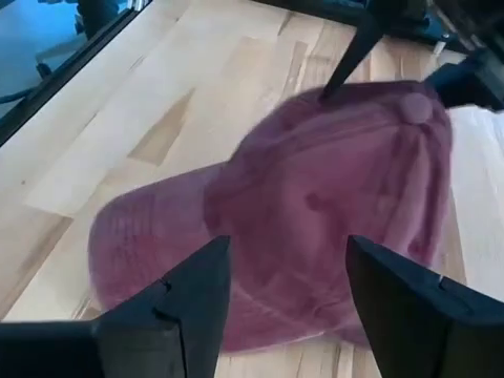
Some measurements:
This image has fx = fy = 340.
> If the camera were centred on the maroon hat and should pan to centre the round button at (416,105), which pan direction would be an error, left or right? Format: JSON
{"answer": "left"}
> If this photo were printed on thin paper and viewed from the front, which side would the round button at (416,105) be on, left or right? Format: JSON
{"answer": "right"}
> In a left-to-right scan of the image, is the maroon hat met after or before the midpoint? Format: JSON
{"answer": "after"}
